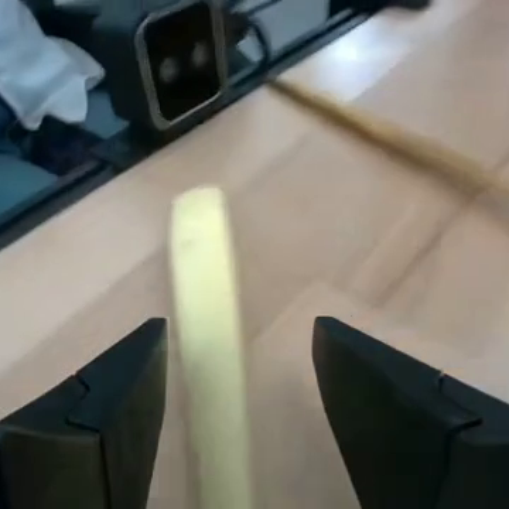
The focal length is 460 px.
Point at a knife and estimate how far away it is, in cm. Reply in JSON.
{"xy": [211, 340], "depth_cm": 12.3}
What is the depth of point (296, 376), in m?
0.12
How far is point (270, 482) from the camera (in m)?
0.10
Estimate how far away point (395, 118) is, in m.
0.20
